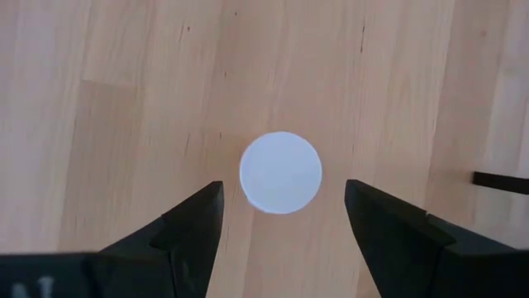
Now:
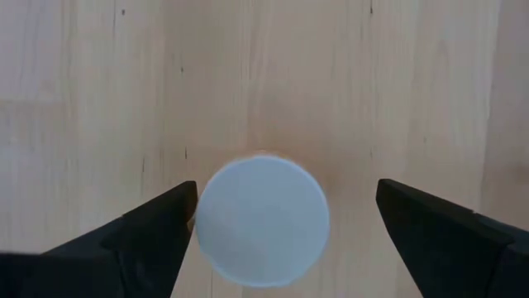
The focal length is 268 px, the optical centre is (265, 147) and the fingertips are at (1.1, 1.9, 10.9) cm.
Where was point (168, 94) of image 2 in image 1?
[213, 90]
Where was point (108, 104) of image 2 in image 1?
[169, 92]
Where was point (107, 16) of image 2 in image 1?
[177, 30]
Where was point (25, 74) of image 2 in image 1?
[111, 64]
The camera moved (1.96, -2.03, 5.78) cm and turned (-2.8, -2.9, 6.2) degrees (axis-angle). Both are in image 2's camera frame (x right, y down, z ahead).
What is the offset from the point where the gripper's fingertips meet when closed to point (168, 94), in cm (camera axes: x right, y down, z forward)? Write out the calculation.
Match in image 1: (213, 90)
Lens distortion: small
With the camera's turn undone = (213, 90) rotated by (2.8, 2.9, -6.2) degrees = (220, 82)
Shift in x = 220 - 168 = 52 px
Pixels from centre = 220 - 265 = -45 px
Depth = (focal length * move right - pixels from centre * move ahead) / shift = (268 * 1.96 - (-45) * 5.78) / 52 = (525.28 - (-260.1)) / 52 = 785.38 / 52 = 15.1 cm
Right of the camera = (x - centre x) * depth / focal length = (168 - 265) * 15.1 / 268 = -5.5 cm
Down from the camera = (y - centre y) * depth / focal length = (94 - 147) * 15.1 / 268 = -3.0 cm
Offset = (right, down, depth) - fingertips = (-5.5, -3.0, 15.1) - (1.1, 1.9, 10.9) = (-6.6, -4.9, 4.2) cm
Between the fingers? no
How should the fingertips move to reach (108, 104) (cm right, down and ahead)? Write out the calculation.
Match in image 1: (169, 92)
Lens distortion: small
With the camera's turn undone = (169, 92) rotated by (2.8, 2.9, -6.2) degrees = (177, 89)
Shift in x = 177 - 108 = 69 px
Pixels from centre = 177 - 265 = -88 px
Depth = (focal length * move right - pixels from centre * move ahead) / shift = (268 * 1.96 - (-88) * 5.78) / 69 = (525.28 - (-508.64)) / 69 = 1033.92 / 69 = 15.0 cm
Right of the camera = (x - centre x) * depth / focal length = (108 - 265) * 15.0 / 268 = -8.8 cm
Down from the camera = (y - centre y) * depth / focal length = (104 - 147) * 15.0 / 268 = -2.4 cm
Offset = (right, down, depth) - fingertips = (-8.8, -2.4, 15.0) - (1.1, 1.9, 10.9) = (-9.9, -4.3, 4.1) cm
Between the fingers? no
